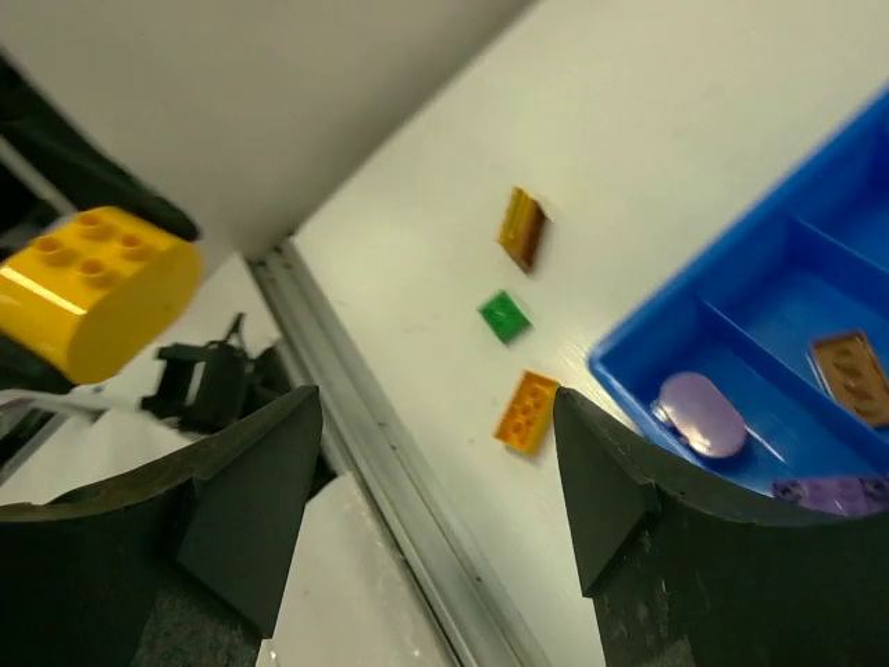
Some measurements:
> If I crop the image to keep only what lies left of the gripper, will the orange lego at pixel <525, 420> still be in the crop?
no
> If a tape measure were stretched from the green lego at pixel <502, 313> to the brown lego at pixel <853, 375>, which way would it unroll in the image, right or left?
right
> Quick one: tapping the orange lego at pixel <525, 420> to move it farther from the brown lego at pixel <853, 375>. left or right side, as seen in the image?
right
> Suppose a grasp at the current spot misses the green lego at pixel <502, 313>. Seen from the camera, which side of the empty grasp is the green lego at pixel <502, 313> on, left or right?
right
